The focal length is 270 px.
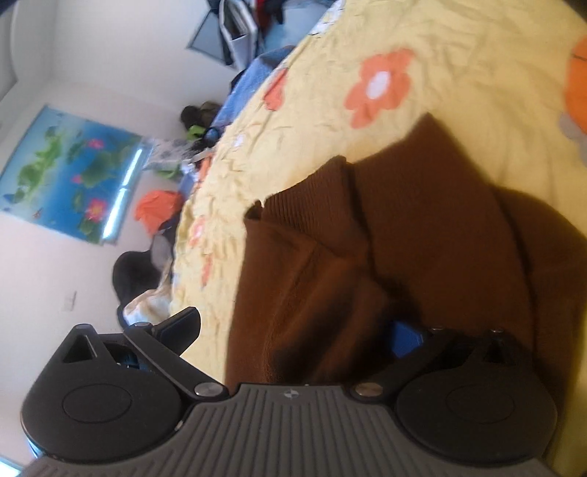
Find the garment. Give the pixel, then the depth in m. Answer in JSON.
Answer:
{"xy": [421, 235], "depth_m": 0.140}

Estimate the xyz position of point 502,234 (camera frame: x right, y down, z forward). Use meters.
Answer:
(0.102, -0.006, 0.102)

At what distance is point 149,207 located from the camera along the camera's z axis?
154.6 centimetres

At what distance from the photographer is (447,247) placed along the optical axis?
4.98 inches

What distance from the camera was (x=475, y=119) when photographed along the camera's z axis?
12.6 cm

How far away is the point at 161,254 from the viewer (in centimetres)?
107.4

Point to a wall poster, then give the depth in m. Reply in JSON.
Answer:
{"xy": [69, 165], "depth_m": 1.851}

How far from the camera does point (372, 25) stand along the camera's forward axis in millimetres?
247

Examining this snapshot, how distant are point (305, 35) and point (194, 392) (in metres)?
1.866

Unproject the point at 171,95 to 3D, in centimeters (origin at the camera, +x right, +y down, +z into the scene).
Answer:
(-128.5, -163.7, 243.6)

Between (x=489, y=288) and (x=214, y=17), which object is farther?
(x=214, y=17)

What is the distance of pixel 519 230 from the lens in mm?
96

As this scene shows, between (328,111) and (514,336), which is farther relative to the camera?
(328,111)

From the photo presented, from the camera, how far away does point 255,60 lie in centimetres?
79.3

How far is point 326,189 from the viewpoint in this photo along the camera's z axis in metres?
0.182

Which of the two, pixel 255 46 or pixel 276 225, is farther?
pixel 255 46

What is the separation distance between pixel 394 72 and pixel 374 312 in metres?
0.213

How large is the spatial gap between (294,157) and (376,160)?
162 mm

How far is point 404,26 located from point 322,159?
0.590ft
